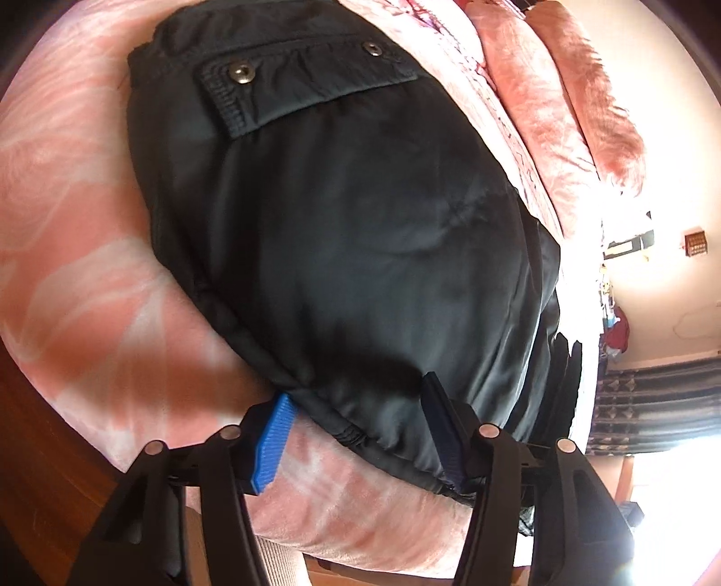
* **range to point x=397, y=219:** 4.4in
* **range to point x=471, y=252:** 5.4in
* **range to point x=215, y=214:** 3.3in
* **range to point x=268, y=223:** 3.5in
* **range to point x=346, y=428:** 4.5in
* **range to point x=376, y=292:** 4.3in
